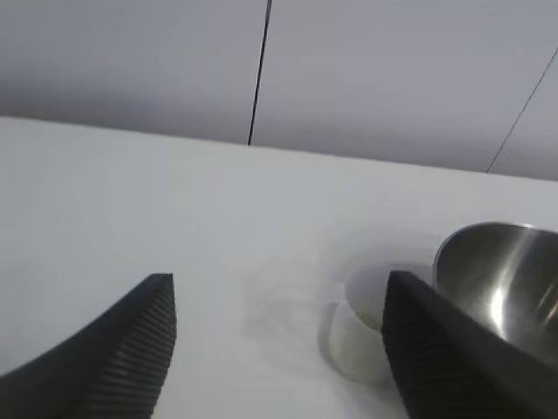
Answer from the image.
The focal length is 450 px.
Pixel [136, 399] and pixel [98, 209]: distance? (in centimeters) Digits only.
42.1

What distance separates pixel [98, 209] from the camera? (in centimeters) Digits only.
47.9

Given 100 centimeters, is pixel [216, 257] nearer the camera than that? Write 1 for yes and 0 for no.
1

